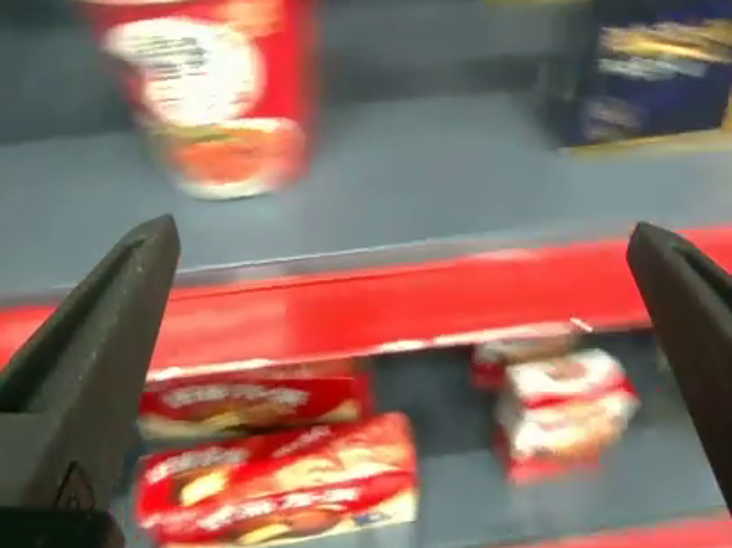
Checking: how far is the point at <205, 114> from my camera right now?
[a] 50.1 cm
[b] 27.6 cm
b
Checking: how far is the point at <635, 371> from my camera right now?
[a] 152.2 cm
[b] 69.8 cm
b
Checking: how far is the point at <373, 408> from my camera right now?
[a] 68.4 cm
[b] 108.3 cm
a
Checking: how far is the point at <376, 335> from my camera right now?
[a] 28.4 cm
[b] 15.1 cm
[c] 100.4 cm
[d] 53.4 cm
a
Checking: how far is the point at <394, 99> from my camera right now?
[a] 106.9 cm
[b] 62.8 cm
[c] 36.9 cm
c
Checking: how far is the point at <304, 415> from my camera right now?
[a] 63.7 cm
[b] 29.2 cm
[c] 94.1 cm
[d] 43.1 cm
a
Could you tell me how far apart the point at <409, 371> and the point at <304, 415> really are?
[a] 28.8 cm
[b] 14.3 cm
b
